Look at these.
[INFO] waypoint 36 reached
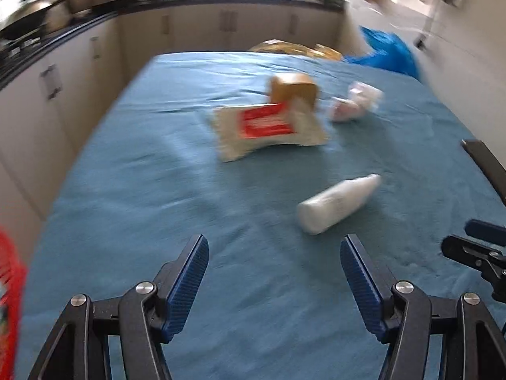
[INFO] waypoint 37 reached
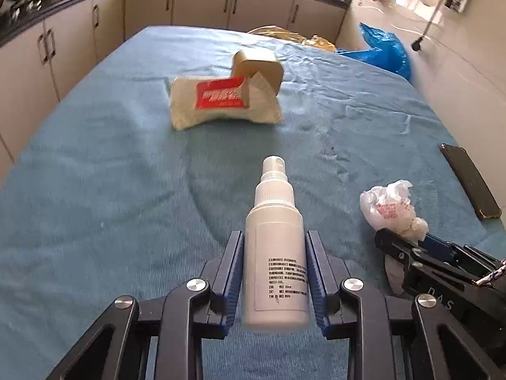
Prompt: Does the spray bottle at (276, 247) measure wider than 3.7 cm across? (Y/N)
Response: N.

